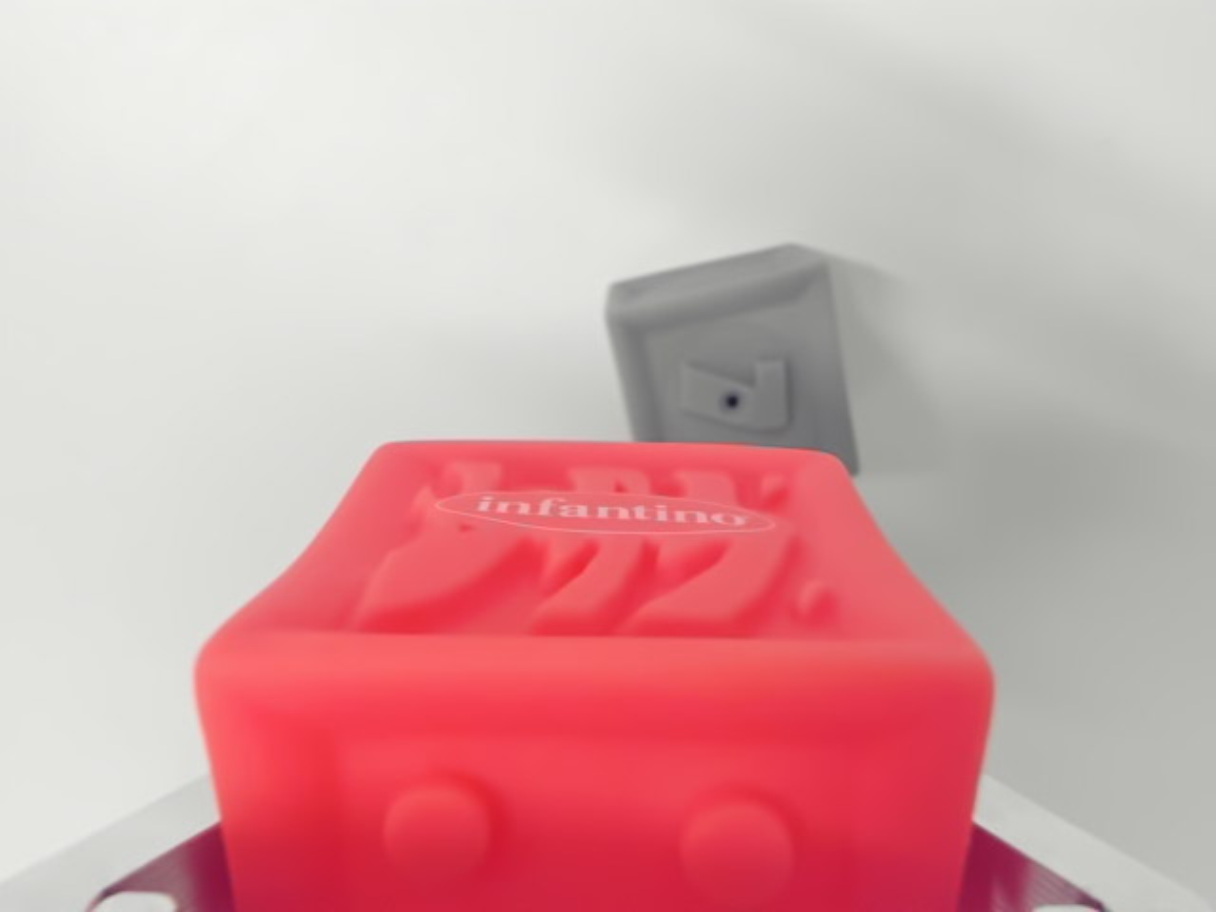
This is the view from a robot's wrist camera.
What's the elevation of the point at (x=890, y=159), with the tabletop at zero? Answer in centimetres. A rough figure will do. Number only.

0

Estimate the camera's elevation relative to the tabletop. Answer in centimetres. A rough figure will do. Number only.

28

